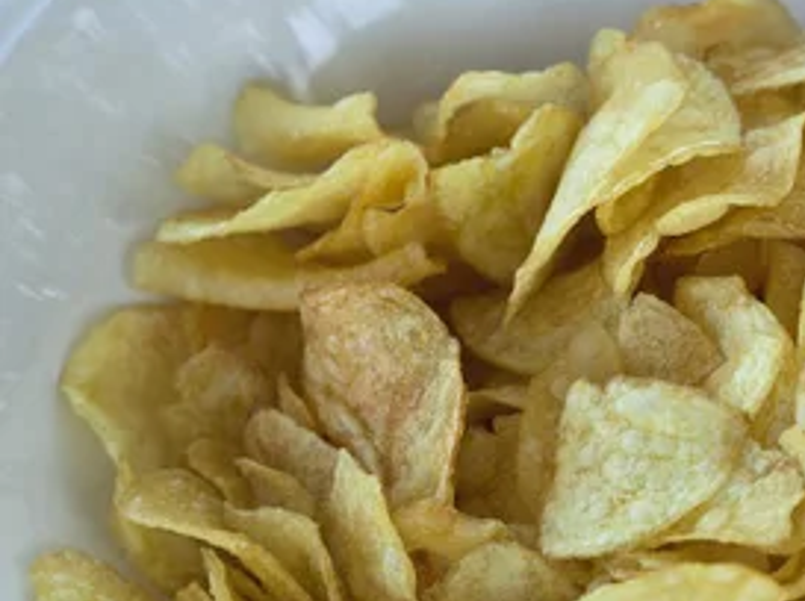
Tell me the distance between the camera and the golden potato chip located at (258, 272). Measure in inches. Leave out the unit. -> 26.2
Along its longest axis, how long is the golden potato chip located at (258, 272)? Measure in inches. Leave out the unit. -> 2.3
Any idea how far the golden potato chip located at (258, 272) is from the pile of potato chips located at (588, 428)? Measure in inches. Leave out the unit. -> 3.4
